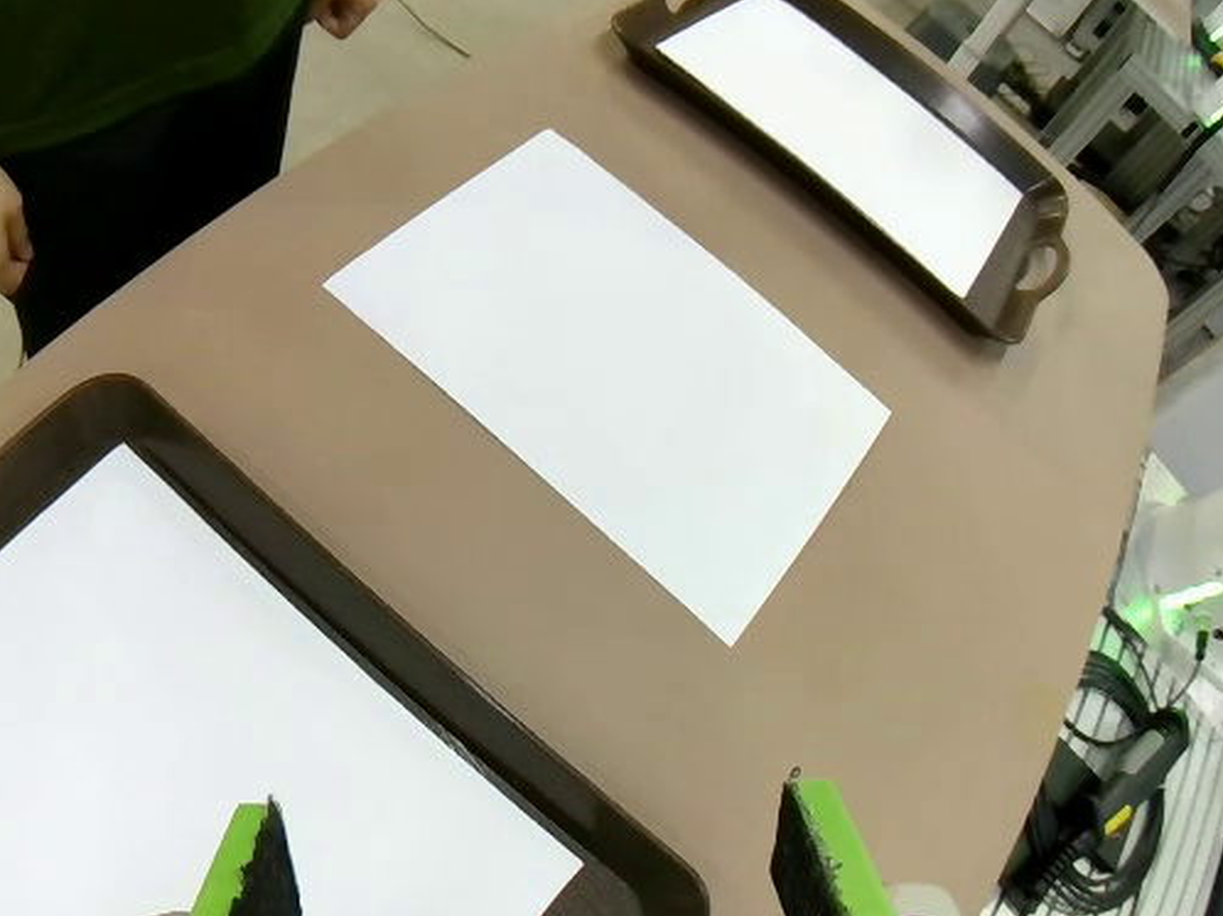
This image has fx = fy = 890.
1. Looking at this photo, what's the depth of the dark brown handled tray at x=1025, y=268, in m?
0.633 metres.
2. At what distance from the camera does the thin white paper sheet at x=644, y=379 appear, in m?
0.500 metres.
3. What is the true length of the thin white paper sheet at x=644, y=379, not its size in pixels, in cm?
29.5 centimetres.
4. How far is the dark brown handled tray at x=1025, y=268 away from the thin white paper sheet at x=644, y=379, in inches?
16.2 inches.
